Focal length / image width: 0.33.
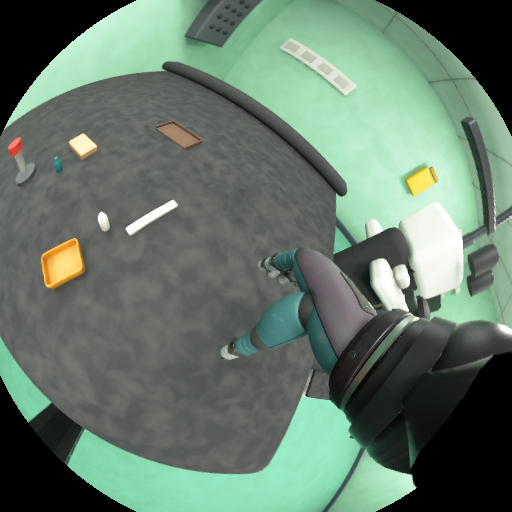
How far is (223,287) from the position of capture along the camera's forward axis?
37.6 centimetres

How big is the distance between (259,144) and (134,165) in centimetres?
61.6

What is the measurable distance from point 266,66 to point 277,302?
9.851ft

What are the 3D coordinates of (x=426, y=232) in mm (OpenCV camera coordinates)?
(812, -112, 514)

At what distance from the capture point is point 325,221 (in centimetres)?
78.7

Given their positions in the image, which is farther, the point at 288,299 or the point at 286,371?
the point at 286,371

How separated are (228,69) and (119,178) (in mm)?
2950

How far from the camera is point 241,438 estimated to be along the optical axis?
23.6 cm

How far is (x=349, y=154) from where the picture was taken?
1.971 m

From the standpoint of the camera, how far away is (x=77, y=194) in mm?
225

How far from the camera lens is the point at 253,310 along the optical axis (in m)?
0.397

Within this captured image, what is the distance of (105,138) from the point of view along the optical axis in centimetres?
29.3

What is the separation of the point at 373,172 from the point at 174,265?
290.7 centimetres

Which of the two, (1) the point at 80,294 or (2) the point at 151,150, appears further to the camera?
(2) the point at 151,150

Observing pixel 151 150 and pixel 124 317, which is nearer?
pixel 124 317

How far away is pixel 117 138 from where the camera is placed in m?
0.319

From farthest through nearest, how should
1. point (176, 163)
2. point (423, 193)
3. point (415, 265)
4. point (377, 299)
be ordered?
point (423, 193) > point (377, 299) > point (415, 265) > point (176, 163)

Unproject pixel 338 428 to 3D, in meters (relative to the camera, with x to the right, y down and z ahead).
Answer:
(1.165, 2.436, 1.297)

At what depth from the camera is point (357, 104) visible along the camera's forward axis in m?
1.351

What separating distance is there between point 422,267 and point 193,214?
3.132ft

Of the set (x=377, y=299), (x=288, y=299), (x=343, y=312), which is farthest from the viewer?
(x=377, y=299)

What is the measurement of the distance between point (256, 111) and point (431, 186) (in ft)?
9.685

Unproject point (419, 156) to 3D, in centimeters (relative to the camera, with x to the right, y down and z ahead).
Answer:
(244.2, -148.6, 136.9)
